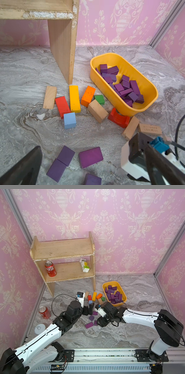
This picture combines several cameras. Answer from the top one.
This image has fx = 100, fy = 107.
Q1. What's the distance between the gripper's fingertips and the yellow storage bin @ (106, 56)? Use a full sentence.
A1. The yellow storage bin @ (106, 56) is located 38.6 centimetres from the end effector's fingertips.

